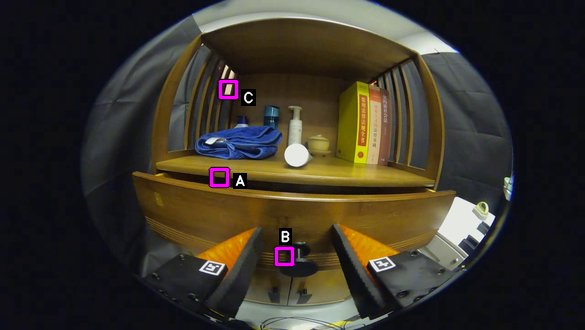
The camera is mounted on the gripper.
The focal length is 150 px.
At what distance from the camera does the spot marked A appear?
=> 21.3 centimetres
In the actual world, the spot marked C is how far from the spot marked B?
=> 68.3 centimetres
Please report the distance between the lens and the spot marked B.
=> 16.1 centimetres
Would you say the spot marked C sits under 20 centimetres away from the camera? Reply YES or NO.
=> NO
